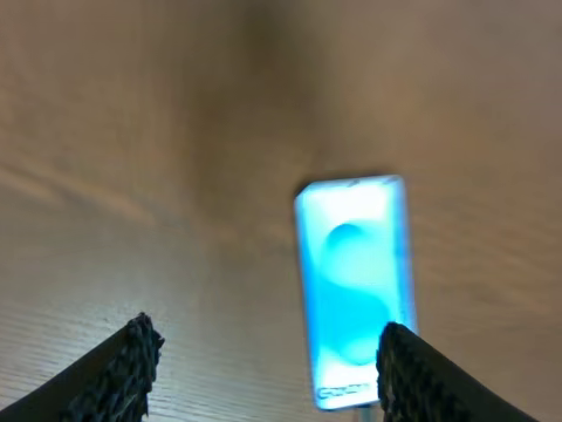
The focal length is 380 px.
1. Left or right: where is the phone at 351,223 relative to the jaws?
Looks like right.
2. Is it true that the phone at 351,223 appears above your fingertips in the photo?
Yes.
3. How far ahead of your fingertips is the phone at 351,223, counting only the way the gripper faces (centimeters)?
Around 17.3 centimeters forward.
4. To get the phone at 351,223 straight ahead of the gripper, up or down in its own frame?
The gripper should go down.
